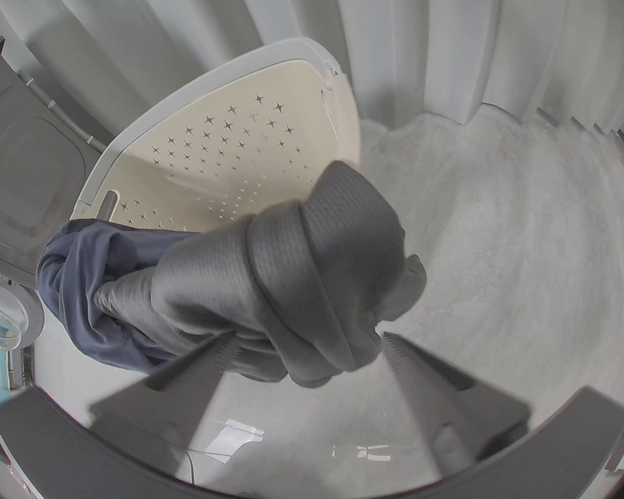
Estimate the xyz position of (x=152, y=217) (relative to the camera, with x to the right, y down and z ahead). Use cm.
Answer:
(-30.8, -5.6, 31.8)

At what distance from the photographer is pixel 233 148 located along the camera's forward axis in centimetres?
28.4

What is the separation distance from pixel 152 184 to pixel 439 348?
0.62 m

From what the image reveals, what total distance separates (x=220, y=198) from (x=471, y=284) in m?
0.55

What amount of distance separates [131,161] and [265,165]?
24.9cm

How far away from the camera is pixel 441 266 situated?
1.201 ft

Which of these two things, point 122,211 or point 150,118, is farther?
point 122,211

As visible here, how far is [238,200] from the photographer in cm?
41.6

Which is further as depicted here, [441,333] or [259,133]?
[441,333]

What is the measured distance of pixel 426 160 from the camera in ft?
1.49

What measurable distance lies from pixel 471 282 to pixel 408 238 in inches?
6.30

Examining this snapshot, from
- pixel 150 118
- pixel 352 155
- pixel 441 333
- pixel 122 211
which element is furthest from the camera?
pixel 441 333

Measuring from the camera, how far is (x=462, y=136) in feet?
1.47

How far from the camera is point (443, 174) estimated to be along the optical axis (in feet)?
1.41

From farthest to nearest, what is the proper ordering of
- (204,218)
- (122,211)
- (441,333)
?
(204,218) → (441,333) → (122,211)

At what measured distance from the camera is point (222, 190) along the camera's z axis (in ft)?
1.25

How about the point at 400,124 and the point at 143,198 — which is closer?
the point at 143,198

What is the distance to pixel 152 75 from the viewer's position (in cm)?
29.7

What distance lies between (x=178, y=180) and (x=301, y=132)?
26.1 cm

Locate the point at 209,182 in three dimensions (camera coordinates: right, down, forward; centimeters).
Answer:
(-20.0, -12.9, 35.1)

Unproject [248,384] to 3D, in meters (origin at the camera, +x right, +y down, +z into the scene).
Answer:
(-0.136, 0.299, 0.384)

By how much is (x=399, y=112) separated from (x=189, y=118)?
1.666 feet

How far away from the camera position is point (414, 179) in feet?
1.47
